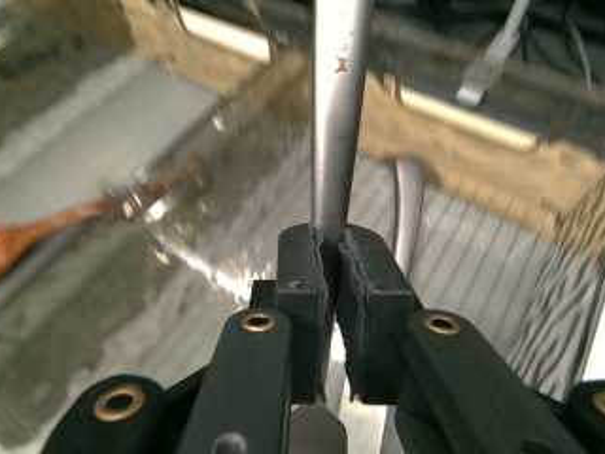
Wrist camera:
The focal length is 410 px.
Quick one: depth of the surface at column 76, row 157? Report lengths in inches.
10.9 inches or so.
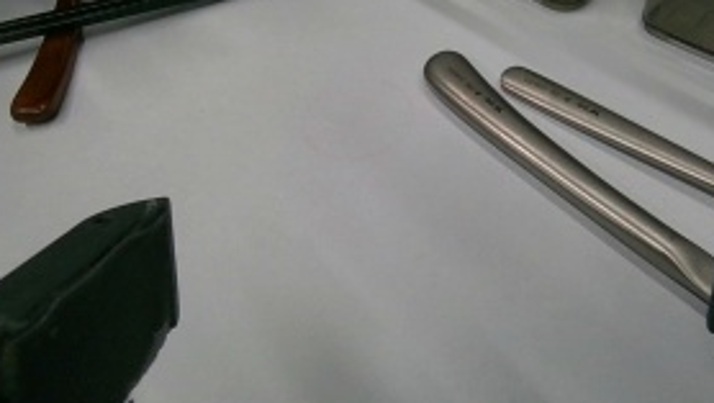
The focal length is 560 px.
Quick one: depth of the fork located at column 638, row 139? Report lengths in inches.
6.5 inches or so.
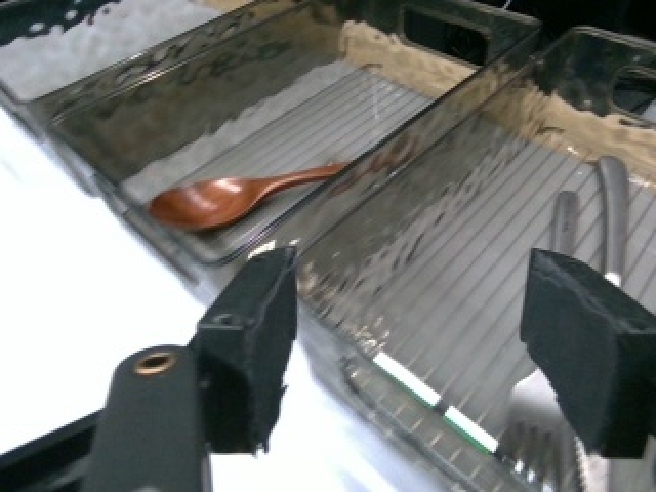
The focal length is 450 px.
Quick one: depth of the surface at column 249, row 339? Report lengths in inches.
2.7 inches or so.
